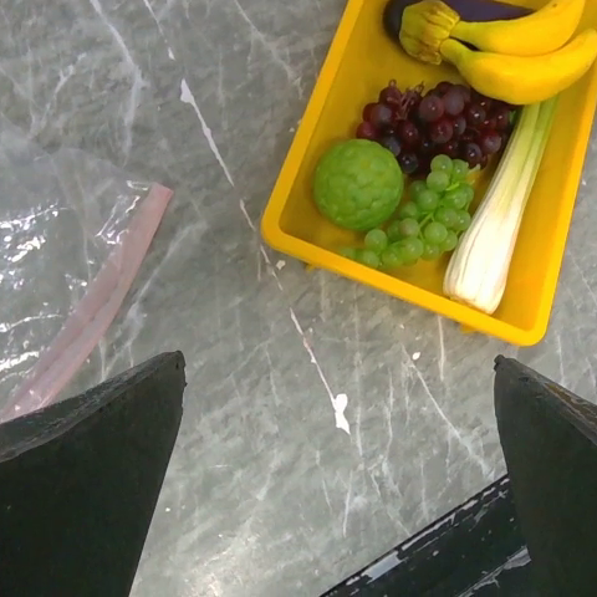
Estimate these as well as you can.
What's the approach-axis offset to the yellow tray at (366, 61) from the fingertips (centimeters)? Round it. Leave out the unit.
41
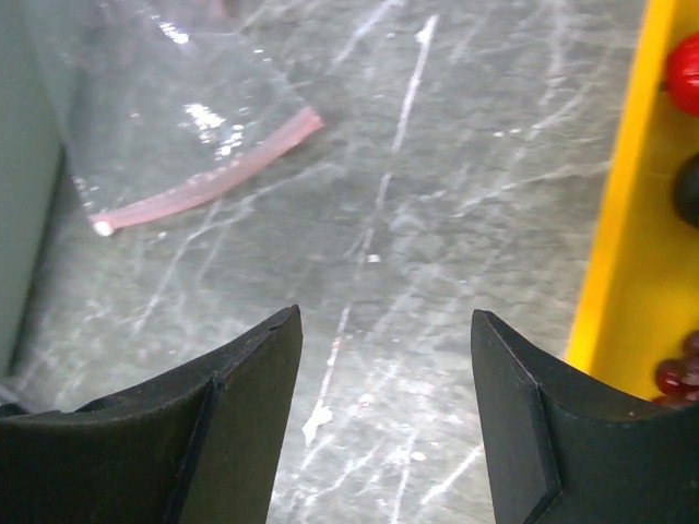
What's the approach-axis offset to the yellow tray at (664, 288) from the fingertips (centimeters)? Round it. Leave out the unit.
8
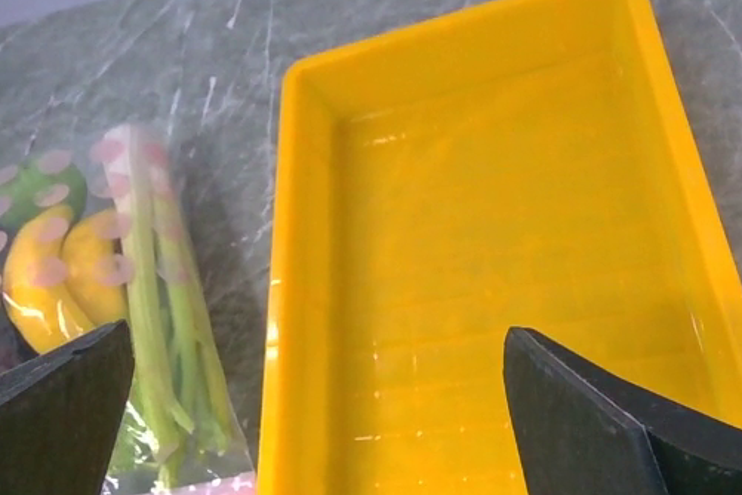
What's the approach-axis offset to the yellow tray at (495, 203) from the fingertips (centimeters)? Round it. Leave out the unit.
22
